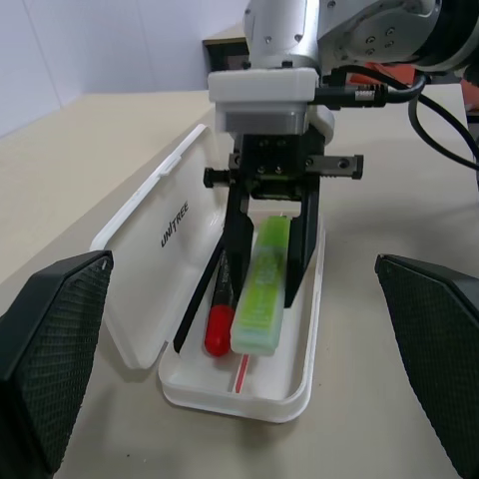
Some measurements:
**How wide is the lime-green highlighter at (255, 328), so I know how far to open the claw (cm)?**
2.3 centimetres

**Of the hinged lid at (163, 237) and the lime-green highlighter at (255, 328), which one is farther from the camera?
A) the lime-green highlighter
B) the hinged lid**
B

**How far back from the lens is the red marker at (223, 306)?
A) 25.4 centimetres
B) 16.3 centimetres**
A

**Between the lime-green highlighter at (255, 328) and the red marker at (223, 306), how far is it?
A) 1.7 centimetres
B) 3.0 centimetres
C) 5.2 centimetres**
C

